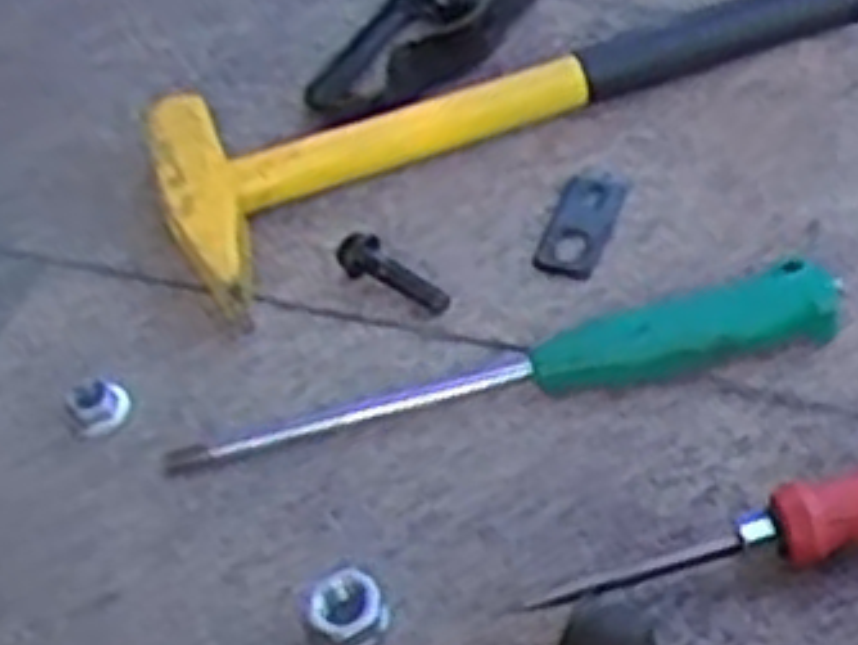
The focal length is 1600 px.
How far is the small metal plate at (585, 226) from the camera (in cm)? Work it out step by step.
Opposite edges: (603, 173), (558, 275)
True size across the view ≈ 4.5 cm
Size in the image = √((603 − 558)² + (275 − 173)²) = 111 px
Distance from the camera = focal length × true size / size in the image = 1600 × 4.5 / 111 = 64.9 cm
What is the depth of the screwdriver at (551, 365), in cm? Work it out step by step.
Opposite edges: (165, 455), (841, 292)
True size across the view ≈ 25.3 cm
Size in the image = √((841 − 165)² + (455 − 292)²) = 695 px
Distance from the camera = focal length × true size / size in the image = 1600 × 25.3 / 695 = 58.2 cm
